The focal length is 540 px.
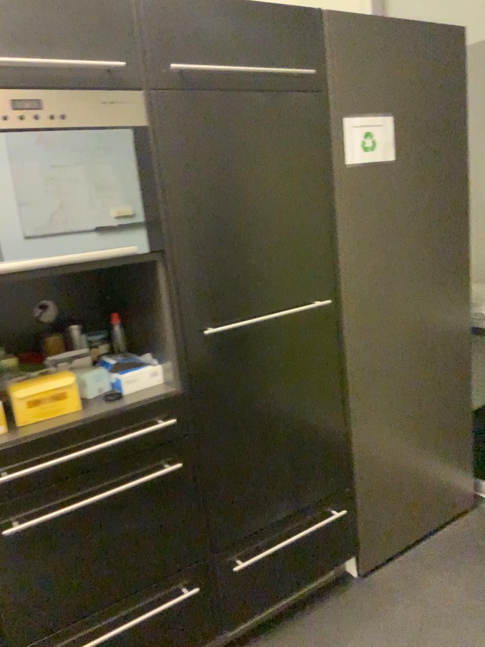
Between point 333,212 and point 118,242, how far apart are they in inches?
27.9

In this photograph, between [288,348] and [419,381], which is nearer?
[288,348]

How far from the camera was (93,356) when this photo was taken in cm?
161

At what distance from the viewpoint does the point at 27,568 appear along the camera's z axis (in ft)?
4.22

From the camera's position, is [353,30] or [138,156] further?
[353,30]

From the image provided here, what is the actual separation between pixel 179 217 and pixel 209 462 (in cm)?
69

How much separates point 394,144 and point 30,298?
1288 mm

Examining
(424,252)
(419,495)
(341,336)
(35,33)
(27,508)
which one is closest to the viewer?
(35,33)

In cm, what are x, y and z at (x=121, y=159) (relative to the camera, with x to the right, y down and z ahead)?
(-29, -37, 129)

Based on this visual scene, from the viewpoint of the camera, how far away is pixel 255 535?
5.46ft

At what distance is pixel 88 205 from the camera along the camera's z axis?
1.27 meters

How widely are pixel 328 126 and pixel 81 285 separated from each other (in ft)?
3.11

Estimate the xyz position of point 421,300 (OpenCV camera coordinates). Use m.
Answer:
(0.66, -0.06, 1.97)

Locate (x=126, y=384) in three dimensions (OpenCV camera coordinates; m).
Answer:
(-0.31, 0.18, 1.44)

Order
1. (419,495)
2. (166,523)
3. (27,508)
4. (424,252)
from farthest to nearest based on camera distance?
(419,495)
(424,252)
(166,523)
(27,508)

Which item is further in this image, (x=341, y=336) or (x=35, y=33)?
(x=341, y=336)

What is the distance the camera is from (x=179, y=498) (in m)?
1.50

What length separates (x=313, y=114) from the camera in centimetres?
159

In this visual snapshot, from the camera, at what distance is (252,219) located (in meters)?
1.51

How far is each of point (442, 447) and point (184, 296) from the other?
4.29 ft

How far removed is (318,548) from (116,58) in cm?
159

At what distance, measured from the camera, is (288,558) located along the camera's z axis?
1.75 metres

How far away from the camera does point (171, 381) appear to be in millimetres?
1468
